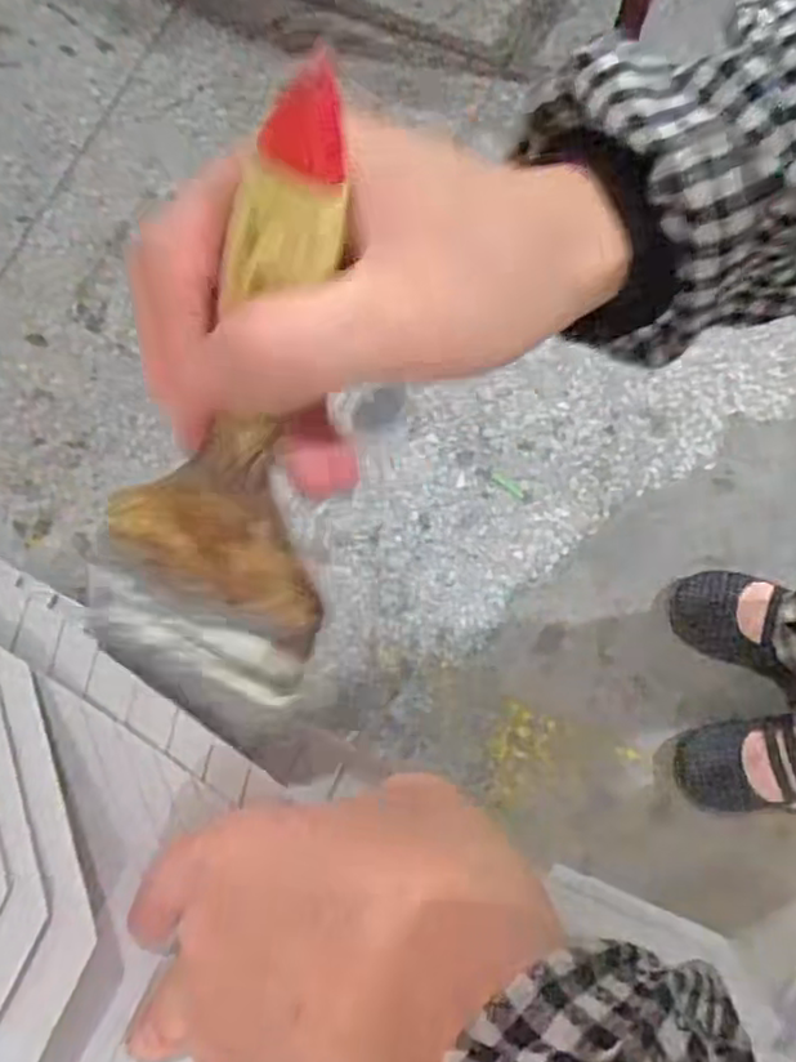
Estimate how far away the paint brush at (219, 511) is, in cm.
21.1
